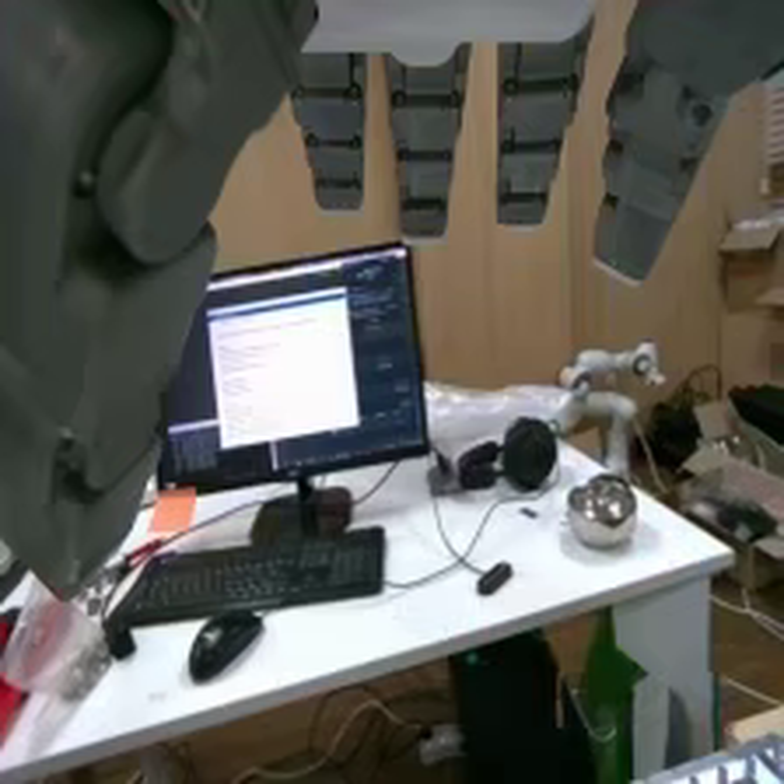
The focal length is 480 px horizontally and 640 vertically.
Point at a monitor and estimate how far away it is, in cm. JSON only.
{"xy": [295, 365], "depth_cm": 95.6}
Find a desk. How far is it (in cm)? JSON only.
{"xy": [411, 631], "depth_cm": 66.6}
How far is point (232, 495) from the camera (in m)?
1.17
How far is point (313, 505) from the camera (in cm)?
100.9
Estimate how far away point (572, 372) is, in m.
2.56
